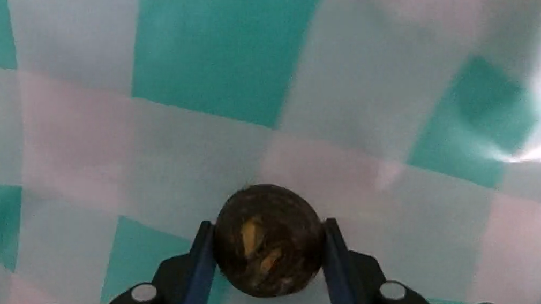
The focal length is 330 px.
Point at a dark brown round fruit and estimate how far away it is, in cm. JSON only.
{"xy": [269, 242], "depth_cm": 10.3}
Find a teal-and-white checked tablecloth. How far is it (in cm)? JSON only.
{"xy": [218, 38], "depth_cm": 9.7}
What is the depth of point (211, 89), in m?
0.110
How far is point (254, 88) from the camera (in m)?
0.109
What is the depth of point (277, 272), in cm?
10.3
